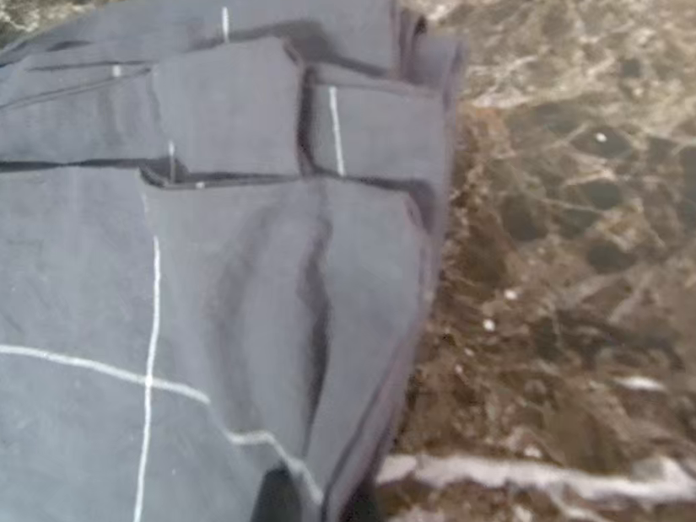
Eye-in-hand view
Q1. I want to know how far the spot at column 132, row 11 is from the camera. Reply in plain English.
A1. Close to 13.5 cm.

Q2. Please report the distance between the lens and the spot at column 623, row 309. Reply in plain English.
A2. The camera is 11.1 cm from the spot at column 623, row 309.

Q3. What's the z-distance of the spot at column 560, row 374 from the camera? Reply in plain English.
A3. 11.4 cm or so.

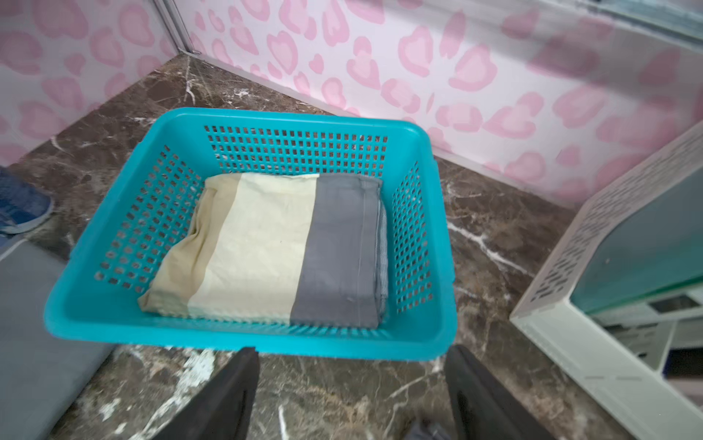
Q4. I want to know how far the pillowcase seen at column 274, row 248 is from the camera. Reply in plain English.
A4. Close to 33.1 cm.

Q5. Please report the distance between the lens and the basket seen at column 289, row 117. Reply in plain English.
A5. The camera is 32.7 cm from the basket seen at column 289, row 117.

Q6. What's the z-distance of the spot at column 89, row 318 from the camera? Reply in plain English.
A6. 21.7 cm or so.

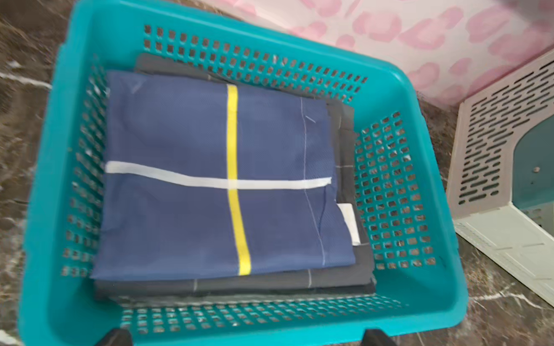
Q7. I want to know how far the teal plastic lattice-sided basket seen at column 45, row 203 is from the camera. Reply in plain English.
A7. Close to 15.3 cm.

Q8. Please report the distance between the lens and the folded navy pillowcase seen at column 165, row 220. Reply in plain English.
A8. The camera is 19.9 cm from the folded navy pillowcase seen at column 165, row 220.

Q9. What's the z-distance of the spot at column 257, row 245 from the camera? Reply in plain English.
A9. 23.0 cm or so.

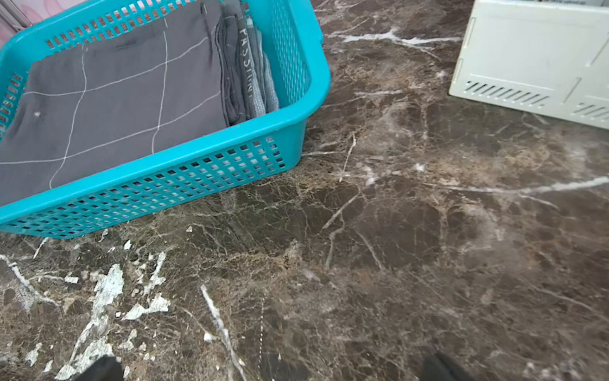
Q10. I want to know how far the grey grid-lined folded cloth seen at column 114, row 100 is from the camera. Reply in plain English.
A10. Close to 29.9 cm.

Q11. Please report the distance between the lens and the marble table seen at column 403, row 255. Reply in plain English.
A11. The camera is 26.3 cm from the marble table seen at column 403, row 255.

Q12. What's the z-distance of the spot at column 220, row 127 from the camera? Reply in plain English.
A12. 24.7 cm or so.

